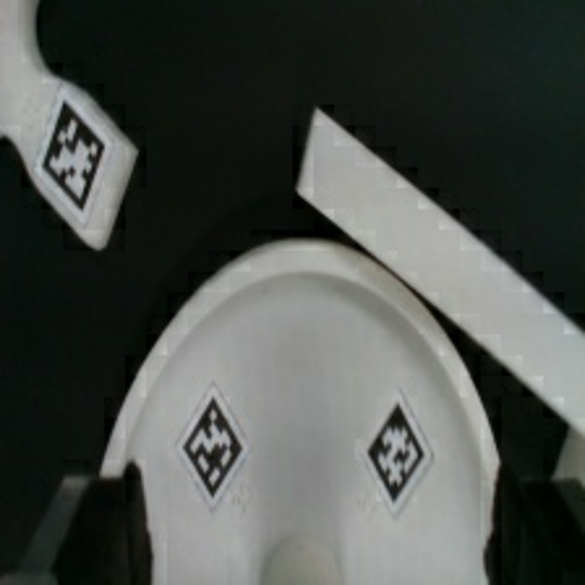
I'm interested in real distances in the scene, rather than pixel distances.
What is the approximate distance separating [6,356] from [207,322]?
3.85 inches

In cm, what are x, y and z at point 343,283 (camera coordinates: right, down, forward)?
(2.1, -0.1, 18.7)

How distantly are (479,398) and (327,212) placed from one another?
0.098 meters

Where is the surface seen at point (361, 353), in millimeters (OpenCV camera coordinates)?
(31, 18, 195)

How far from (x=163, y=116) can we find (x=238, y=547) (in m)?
0.120

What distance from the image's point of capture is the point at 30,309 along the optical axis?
0.194m

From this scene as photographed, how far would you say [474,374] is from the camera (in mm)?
204

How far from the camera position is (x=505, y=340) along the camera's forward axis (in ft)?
0.572

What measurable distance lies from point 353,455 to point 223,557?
6.9 centimetres

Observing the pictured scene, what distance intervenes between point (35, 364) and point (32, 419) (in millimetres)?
15

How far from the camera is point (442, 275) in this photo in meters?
0.171

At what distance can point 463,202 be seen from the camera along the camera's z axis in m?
0.196

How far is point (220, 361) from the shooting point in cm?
19.2

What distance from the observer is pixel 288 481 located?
198 millimetres

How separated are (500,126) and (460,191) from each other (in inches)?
0.96

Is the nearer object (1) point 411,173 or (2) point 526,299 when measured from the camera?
(2) point 526,299

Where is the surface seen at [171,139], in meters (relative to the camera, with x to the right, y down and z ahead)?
(-0.058, -0.038, 0.190)

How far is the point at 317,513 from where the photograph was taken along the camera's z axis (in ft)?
0.656

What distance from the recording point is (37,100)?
174mm

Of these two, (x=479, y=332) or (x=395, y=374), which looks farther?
(x=395, y=374)
